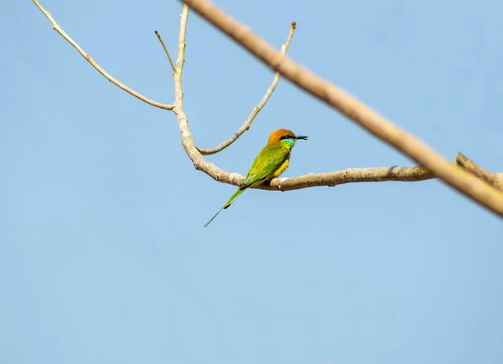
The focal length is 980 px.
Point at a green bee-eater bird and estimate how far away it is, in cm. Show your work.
Pixel: (267, 162)
Endpoints: (204, 227), (293, 134)
Apparent size = sqrt((293 - 204)**2 + (227 - 134)**2) = 129 px
Physical size ~ 19.5 cm
Depth = focal length * physical size / apparent size = 980 * 19.5 / 129 = 148.1 cm
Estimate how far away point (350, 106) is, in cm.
64.9
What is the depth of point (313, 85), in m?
0.654
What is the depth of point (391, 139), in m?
0.646
